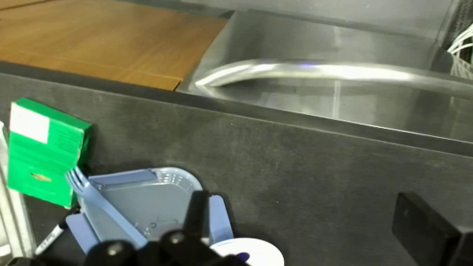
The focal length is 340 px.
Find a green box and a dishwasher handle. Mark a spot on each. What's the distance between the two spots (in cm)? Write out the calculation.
Green box: pixel (49, 134), depth: about 38.9 cm
Dishwasher handle: pixel (255, 68), depth: about 44.8 cm
Gap across the image: about 25.6 cm
Depth gap = 44.8 - 38.9 = 5.9 cm
Distance = sqrt(gap across the image^2 + depth gap^2) = sqrt(25.6^2 + 5.9^2) = 26.3 cm
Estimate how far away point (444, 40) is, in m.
1.10
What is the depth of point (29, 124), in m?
0.38
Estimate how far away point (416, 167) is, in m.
0.38
